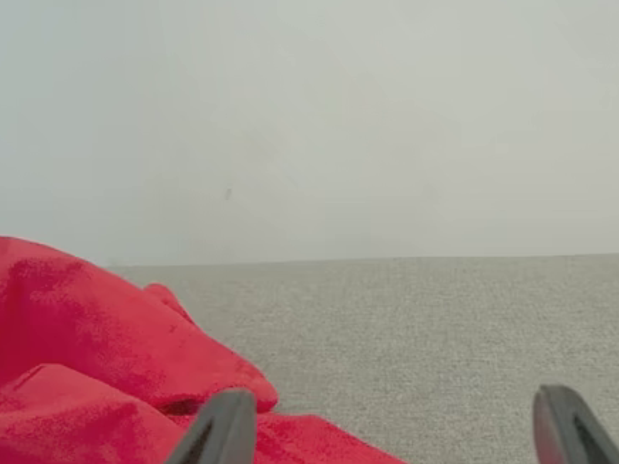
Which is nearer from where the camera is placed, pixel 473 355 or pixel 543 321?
pixel 473 355

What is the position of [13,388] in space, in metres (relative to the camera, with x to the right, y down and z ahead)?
(-0.112, 0.060, 0.276)

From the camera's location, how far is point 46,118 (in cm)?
67.8

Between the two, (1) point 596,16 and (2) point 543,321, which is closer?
(2) point 543,321

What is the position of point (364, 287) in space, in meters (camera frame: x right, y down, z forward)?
(0.032, 0.032, 0.419)

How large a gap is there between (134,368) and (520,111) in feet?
1.500

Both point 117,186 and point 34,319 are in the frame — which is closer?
point 34,319

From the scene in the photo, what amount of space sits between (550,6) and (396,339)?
1.229 ft

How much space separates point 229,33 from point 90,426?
46.2 centimetres

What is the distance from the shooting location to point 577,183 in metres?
0.628

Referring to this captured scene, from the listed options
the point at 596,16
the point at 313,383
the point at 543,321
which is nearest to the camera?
the point at 313,383

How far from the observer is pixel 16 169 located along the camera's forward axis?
27.39 inches

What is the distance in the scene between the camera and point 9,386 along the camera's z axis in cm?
27.8

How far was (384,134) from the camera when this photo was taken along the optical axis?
0.641 m

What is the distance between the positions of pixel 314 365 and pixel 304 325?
42 mm

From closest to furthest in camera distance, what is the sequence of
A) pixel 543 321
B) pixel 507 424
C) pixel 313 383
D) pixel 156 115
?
pixel 507 424 → pixel 313 383 → pixel 543 321 → pixel 156 115

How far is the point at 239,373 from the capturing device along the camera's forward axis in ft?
0.882

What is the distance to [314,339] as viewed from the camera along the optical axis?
352 mm

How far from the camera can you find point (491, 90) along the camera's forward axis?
617 mm

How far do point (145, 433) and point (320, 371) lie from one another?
4.40 inches

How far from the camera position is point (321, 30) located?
62.4cm

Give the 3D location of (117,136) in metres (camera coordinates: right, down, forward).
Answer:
(-0.166, -0.079, 0.674)

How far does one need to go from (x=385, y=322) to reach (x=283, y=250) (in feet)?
1.072
